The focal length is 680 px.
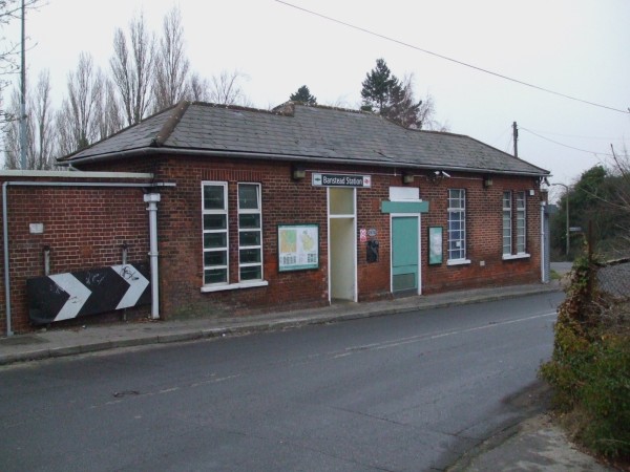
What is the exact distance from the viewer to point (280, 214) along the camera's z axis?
16.5 meters

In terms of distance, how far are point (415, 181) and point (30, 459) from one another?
15761 millimetres

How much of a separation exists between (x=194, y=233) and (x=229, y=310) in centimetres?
198

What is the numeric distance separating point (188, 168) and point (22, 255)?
386 centimetres

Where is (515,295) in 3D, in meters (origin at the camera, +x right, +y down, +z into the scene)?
(6.41, 1.90, 21.94)

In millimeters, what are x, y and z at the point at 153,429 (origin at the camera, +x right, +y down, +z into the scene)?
(-1570, 1887, 6668)

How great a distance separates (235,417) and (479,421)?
2564 mm

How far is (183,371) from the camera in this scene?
9.62 meters

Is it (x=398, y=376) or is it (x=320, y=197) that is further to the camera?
(x=320, y=197)

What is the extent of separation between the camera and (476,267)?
22.7 meters

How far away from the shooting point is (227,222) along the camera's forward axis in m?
15.4

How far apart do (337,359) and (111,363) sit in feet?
11.3

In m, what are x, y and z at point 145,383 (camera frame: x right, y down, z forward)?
(-2.19, 1.91, 8.84)

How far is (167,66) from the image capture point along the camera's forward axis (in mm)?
38656

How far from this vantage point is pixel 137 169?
585 inches

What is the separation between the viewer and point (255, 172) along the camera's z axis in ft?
52.3

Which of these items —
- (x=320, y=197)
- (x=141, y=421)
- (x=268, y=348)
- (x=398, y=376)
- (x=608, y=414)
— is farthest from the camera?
(x=320, y=197)

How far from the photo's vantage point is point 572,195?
51094mm

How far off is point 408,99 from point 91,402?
57.5 m

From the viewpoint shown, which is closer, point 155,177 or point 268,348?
point 268,348

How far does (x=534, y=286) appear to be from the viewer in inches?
961

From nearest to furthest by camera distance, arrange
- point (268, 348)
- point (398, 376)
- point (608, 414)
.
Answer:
point (608, 414), point (398, 376), point (268, 348)

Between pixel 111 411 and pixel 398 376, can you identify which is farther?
pixel 398 376
